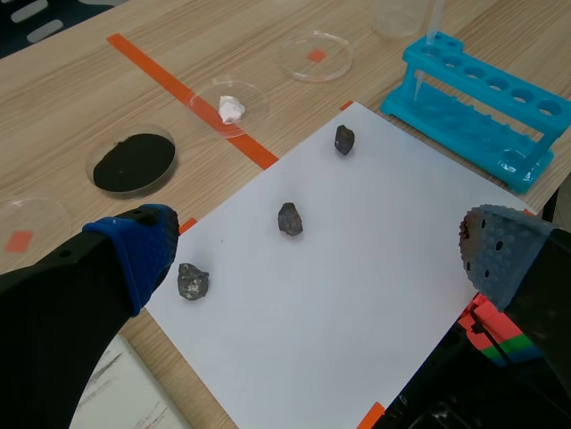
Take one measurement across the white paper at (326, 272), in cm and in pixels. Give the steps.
Physical size ≈ 20.7 cm
Endpoints: (230, 198), (429, 352)
Apparent size = sqrt((429 - 230)^2 + (352 - 198)^2) = 252 px
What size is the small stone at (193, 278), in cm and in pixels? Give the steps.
Physical size ≈ 2.6 cm
Endpoints: (193, 265), (193, 299)
Apparent size = 299 - 265 = 34 px
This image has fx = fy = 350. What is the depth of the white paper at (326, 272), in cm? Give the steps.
Depth = focal length * physical size / apparent size = 350 * 20.7 / 252 = 28.8 cm
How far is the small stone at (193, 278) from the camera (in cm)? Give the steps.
Depth = focal length * physical size / apparent size = 350 * 2.6 / 34 = 26.8 cm
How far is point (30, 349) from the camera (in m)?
0.061
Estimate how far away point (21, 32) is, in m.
0.946
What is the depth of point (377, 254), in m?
0.292
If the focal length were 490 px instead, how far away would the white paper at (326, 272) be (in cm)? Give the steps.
Depth = focal length * physical size / apparent size = 490 * 20.7 / 252 = 40.2 cm
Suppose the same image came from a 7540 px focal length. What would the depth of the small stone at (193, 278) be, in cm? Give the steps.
Depth = focal length * physical size / apparent size = 7540 * 2.6 / 34 = 576.6 cm
